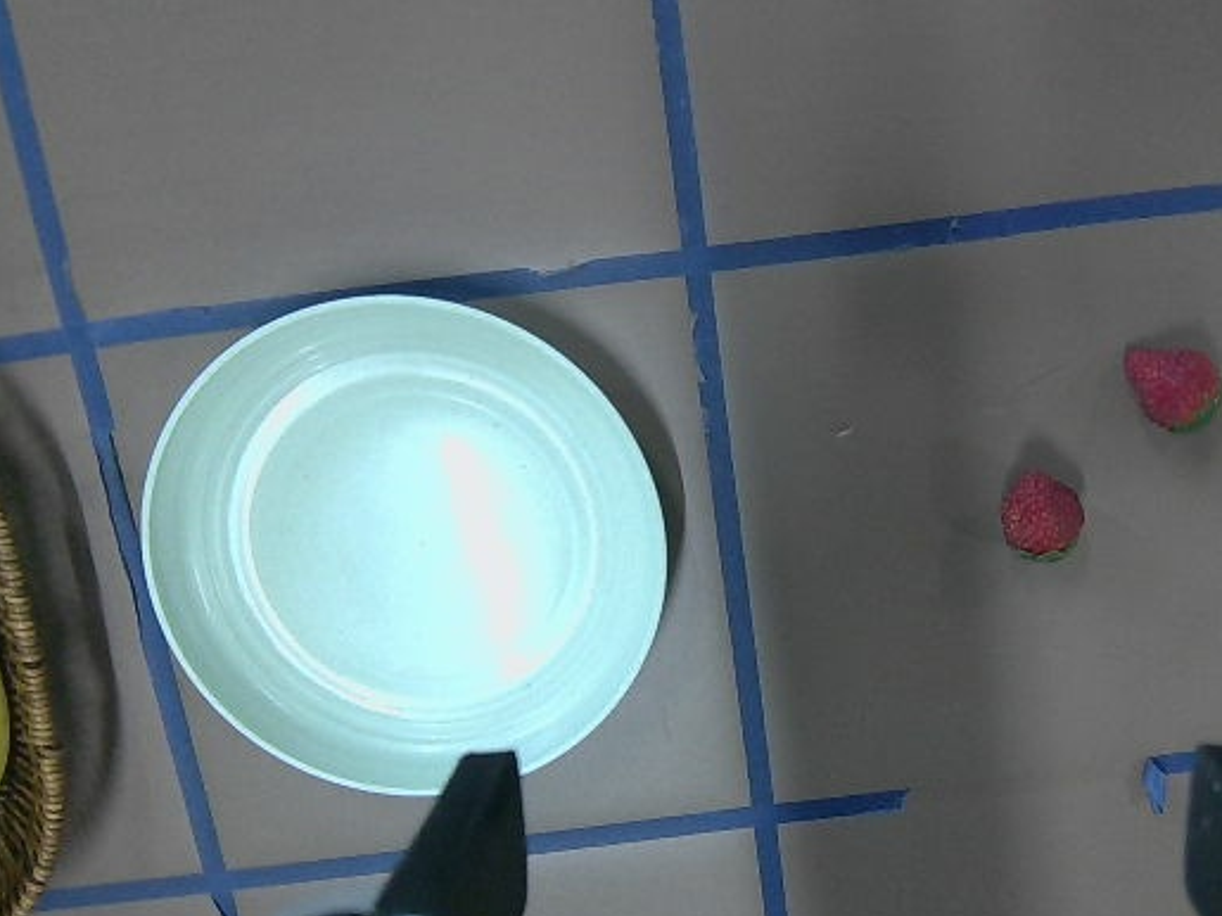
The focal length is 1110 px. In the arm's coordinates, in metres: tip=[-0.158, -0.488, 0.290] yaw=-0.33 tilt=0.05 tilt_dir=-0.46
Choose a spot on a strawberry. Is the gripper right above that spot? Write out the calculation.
Strawberry: at (1042, 511)
Where the gripper would land: (780, 451)
Offset right in the image ~ 0.099 m
Offset up in the image ~ -0.021 m
Image right, in the arm's axes = (cos(yaw), sin(yaw)) = (cos(-0.33), sin(-0.33)) = (0.946, -0.324)
Image up, in the arm's axes = (-sin(yaw), cos(yaw)) = (0.324, 0.946)
Move = offset right * image right + offset up * image up = 0.099 * (0.946, -0.324) + (-0.021) * (0.324, 0.946) = (0.087, -0.052) m
New position = tip + move = (-0.158, -0.488) + (0.087, -0.052) = (-0.071, -0.540) m
Length of the move = sqrt(0.087**2 + (-0.052)**2) = 0.101 m
Lined up (within 0.02 m)? 0.101 >= 0.02, so no
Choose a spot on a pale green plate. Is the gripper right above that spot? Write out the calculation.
Pale green plate: at (404, 523)
Where the gripper would land: (780, 451)
Offset right in the image ~ -0.150 m
Offset up in the image ~ -0.025 m
Image right, in the arm's axes = (cos(yaw), sin(yaw)) = (cos(-0.33), sin(-0.33)) = (0.946, -0.324)
Image up, in the arm's axes = (-sin(yaw), cos(yaw)) = (0.324, 0.946)
Move = offset right * image right + offset up * image up = -0.150 * (0.946, -0.324) + (-0.025) * (0.324, 0.946) = (-0.150, 0.025) m
New position = tip + move = (-0.158, -0.488) + (-0.150, 0.025) = (-0.308, -0.463) m
Length of the move = sqrt((-0.150)**2 + 0.025**2) = 0.152 m
Lined up (within 0.02 m)? 0.152 >= 0.02, so no
